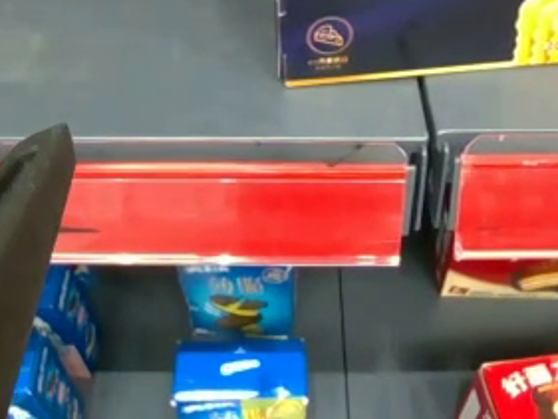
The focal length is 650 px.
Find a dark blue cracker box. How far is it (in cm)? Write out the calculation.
Pixel: (241, 398)
Opposite edges: (171, 399), (306, 399)
Size in the image = 306 − 171 = 135 px
True size ≈ 9.5 cm
Distance from the camera = focal length × true size ÷ size in the image = 650 × 9.5 ÷ 135 = 45.7 cm
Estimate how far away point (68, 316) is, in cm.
52.5
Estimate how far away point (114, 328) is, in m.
0.609
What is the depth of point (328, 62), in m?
0.247
